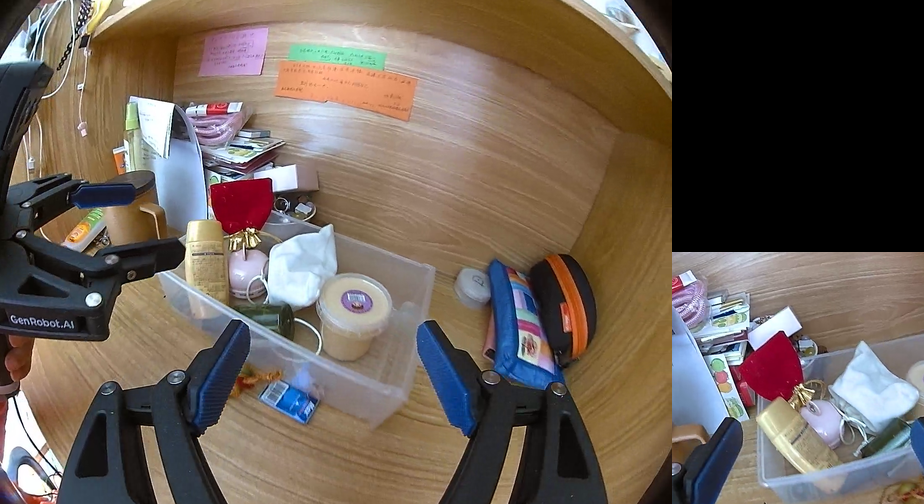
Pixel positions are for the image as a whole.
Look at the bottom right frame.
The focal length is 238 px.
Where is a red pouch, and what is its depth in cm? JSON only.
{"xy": [773, 369], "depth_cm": 24.9}
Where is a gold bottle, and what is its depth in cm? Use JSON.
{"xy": [800, 442], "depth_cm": 19.9}
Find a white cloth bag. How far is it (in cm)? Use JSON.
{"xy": [874, 388], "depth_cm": 24.4}
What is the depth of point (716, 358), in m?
0.26
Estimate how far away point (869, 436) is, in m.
0.26
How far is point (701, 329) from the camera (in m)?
0.25
